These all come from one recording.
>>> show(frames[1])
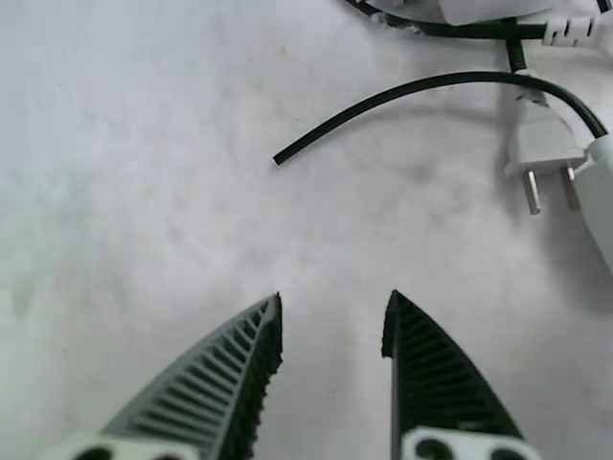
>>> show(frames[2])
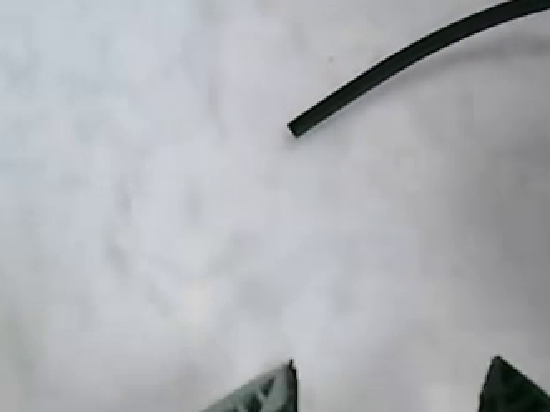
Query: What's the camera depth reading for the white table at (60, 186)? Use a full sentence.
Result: The estimated depth of the white table at (60, 186) from the camera is 181 mm.
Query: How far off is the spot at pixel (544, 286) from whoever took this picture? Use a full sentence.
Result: The range from the camera to the spot at pixel (544, 286) is 144 mm.
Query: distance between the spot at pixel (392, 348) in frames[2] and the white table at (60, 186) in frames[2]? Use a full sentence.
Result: The distance from the spot at pixel (392, 348) in frames[2] to the white table at (60, 186) in frames[2] is 87 mm.
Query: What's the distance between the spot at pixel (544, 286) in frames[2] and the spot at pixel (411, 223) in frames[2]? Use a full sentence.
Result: The direct distance between the spot at pixel (544, 286) in frames[2] and the spot at pixel (411, 223) in frames[2] works out to 30 mm.
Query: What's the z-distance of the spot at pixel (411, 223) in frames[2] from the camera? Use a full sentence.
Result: The depth of the spot at pixel (411, 223) in frames[2] is 155 mm.
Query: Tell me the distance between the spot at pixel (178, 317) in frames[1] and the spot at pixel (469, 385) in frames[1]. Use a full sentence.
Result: The estimated distance from the spot at pixel (469, 385) in frames[1] to the spot at pixel (178, 317) in frames[1] is 106 mm.
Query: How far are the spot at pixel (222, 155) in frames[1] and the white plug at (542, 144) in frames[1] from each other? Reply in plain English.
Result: Straight-line distance, the spot at pixel (222, 155) in frames[1] to the white plug at (542, 144) in frames[1]: 116 mm.
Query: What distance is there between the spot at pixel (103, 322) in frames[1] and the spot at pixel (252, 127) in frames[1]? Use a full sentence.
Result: The spot at pixel (252, 127) in frames[1] lies at a distance from the spot at pixel (103, 322) in frames[1] of about 95 mm.
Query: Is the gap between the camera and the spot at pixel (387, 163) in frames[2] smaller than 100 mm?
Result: no
